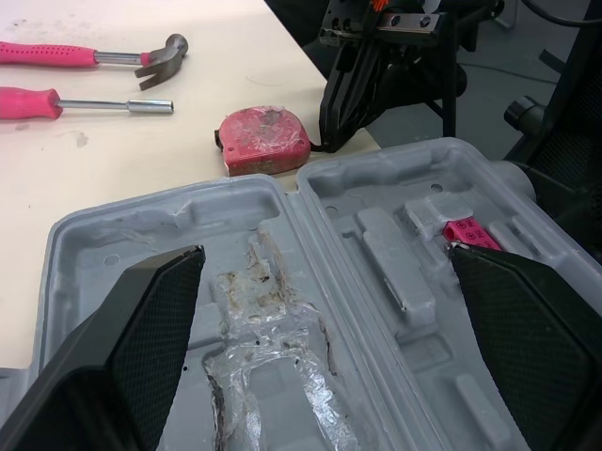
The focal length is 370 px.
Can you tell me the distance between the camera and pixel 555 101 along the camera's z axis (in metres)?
0.480

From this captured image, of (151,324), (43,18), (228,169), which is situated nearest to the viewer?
(151,324)

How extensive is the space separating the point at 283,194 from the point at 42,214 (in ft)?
0.484

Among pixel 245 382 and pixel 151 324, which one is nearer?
pixel 151 324

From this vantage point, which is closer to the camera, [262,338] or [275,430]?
[275,430]

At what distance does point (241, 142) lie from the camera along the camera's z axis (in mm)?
240

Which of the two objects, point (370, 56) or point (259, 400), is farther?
point (370, 56)

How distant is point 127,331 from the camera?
6.1 centimetres

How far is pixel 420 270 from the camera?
18.5 cm

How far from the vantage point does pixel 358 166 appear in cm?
22.1

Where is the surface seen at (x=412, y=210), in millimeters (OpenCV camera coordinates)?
(63, -8, 203)

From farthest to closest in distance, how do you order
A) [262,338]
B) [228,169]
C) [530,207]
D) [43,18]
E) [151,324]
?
[43,18]
[228,169]
[530,207]
[262,338]
[151,324]

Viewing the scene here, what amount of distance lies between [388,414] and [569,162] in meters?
0.514

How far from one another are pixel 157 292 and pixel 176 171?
193 mm

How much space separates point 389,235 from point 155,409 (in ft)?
0.472

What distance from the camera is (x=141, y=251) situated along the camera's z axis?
0.193 m

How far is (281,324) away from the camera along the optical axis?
0.164m

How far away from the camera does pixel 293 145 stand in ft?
0.782

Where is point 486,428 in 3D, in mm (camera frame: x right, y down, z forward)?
(72, 77, 138)

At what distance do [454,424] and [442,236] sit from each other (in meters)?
0.094

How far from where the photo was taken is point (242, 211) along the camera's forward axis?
20.8 centimetres

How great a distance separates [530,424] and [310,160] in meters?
0.206

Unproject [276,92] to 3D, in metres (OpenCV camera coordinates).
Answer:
(-0.019, -0.114, 0.315)
